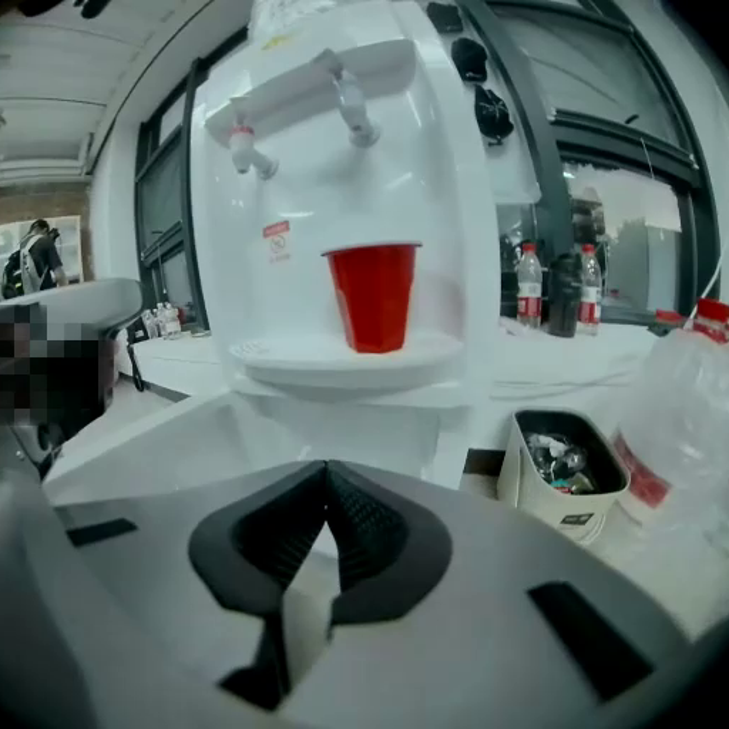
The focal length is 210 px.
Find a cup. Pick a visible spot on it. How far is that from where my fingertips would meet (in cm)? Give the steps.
Where the fingertips would meet: at (321, 459), depth ≈ 10.7 cm
Cup: at (372, 296), depth ≈ 13.7 cm
Ahead = object depth - fingertip depth = 13.7 - 10.7 = 3.0 cm
Right of the fingertips ≈ 3.1 cm
Down from the fingertips ≈ -9.3 cm
Straight-line distance = sqrt(ahead^2 + right^2 + down^2) = sqrt(3.0^2 + 3.1^2 + (-9.3)^2) = 10.3 cm
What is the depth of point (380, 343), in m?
0.153
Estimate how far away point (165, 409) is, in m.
0.226
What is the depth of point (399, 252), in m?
0.125
